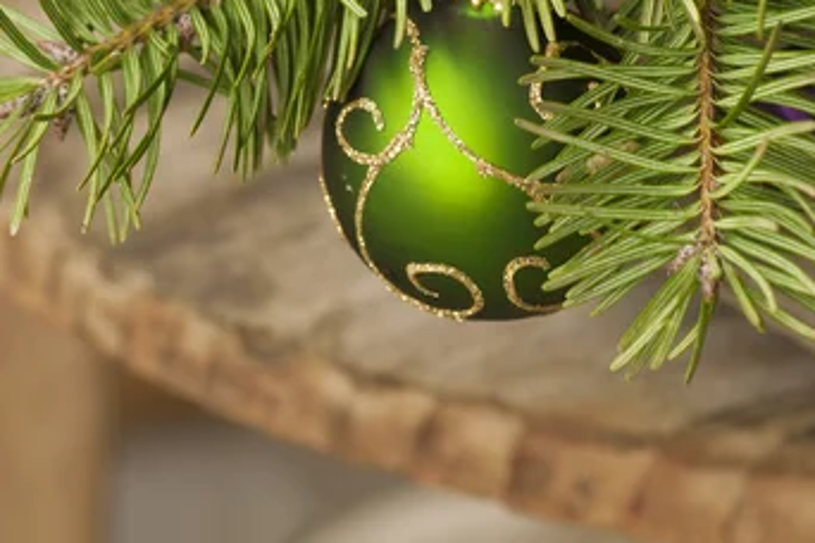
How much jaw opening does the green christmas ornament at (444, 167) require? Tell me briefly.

About 2.5 in, judging by the image.

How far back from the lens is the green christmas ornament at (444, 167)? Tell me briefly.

21.6 in.

